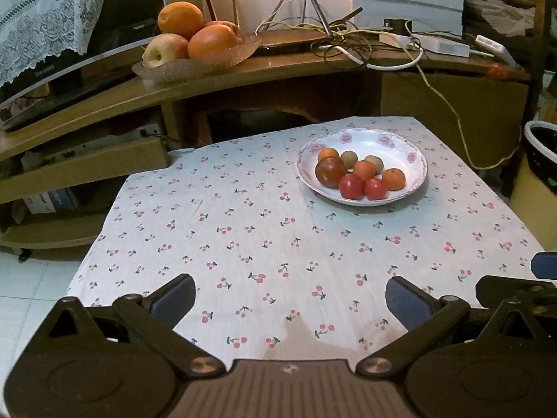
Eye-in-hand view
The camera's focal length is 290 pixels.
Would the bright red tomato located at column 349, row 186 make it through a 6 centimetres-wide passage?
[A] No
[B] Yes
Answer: [B] Yes
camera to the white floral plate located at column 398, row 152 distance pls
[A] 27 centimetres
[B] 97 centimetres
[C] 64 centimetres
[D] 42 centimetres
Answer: [D] 42 centimetres
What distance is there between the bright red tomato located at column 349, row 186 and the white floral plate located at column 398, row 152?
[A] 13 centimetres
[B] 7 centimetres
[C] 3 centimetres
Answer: [A] 13 centimetres
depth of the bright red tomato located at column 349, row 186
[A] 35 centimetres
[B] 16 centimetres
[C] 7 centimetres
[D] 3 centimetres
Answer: [A] 35 centimetres
